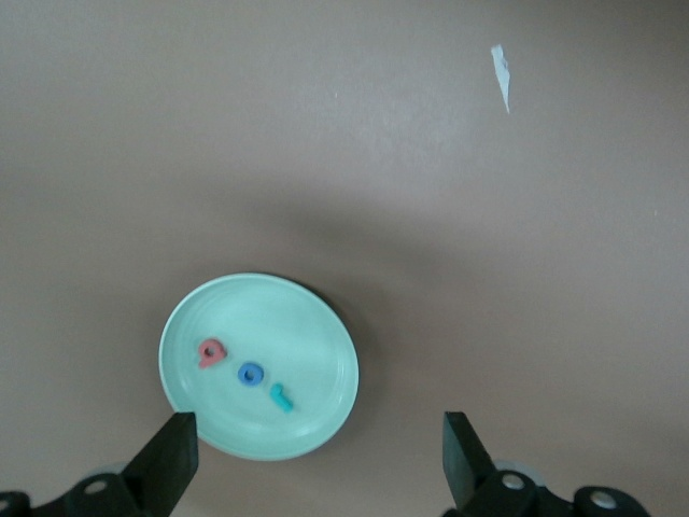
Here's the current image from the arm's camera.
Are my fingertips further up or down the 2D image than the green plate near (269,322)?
In the 2D image, the fingertips appear further down.

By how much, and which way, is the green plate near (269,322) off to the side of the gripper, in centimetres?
6.8 centimetres to the left or so.

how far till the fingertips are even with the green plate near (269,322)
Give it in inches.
I'd say 10.0 inches.

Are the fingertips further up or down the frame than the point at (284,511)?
In the frame, the fingertips appear further up.

